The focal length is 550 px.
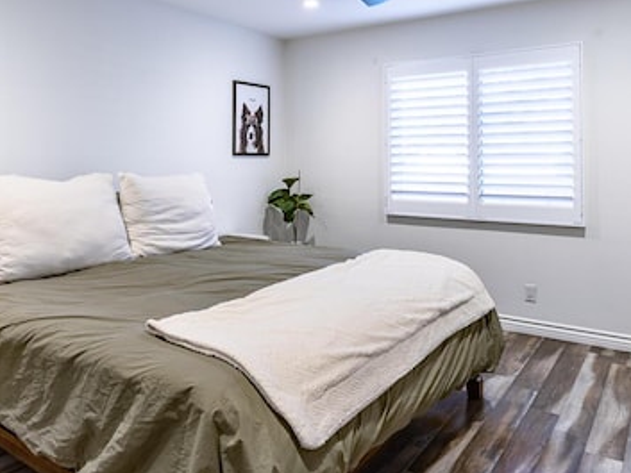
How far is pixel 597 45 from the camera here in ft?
12.2

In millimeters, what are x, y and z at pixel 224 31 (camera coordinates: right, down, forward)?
(-760, -1711, 4360)

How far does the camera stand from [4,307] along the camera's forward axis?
2.16 m

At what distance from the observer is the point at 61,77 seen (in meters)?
3.24

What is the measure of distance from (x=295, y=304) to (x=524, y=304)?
2.67m

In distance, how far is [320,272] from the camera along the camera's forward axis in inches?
106

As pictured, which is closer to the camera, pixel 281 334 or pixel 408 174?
pixel 281 334

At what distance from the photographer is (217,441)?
4.79 feet

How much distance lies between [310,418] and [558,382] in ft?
7.35

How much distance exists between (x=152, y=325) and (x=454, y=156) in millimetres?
3096

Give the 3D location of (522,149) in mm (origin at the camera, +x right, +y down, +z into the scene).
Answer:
(1497, -649, 4025)

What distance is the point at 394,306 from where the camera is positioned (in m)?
2.23

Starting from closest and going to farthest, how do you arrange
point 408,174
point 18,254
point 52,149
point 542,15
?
point 18,254 → point 52,149 → point 542,15 → point 408,174

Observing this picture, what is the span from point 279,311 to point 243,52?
10.6 ft

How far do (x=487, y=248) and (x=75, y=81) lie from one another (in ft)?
10.4

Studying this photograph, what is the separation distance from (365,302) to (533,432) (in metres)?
1.21

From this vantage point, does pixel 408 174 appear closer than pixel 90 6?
No

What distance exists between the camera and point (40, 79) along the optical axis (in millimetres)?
3131

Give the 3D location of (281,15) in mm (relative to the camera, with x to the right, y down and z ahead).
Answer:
(-270, -1748, 4145)

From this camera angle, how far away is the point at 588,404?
3.08 meters

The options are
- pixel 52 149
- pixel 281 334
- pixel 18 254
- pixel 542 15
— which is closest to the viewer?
pixel 281 334

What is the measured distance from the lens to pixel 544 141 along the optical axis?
13.0ft
